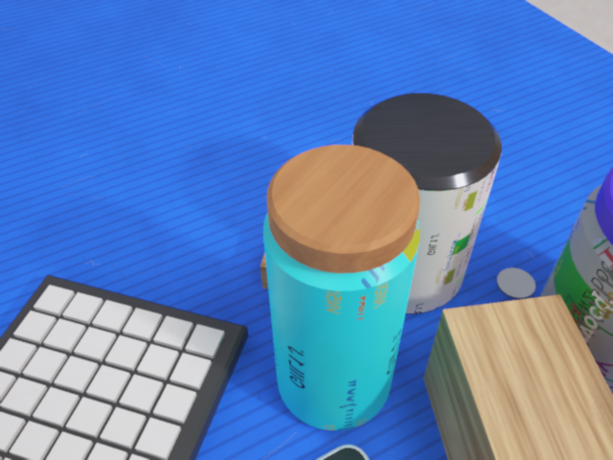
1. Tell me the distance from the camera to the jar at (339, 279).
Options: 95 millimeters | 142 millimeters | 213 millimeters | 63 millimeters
213 millimeters
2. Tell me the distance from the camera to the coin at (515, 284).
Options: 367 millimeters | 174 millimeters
367 millimeters
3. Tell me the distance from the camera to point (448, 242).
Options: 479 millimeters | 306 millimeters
306 millimeters
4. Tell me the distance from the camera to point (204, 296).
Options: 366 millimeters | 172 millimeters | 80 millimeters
366 millimeters
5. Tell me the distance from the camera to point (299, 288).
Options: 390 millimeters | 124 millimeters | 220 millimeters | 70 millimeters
220 millimeters
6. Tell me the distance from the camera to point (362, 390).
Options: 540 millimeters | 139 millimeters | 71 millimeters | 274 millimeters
274 millimeters
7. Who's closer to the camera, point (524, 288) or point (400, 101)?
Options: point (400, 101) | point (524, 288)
point (400, 101)
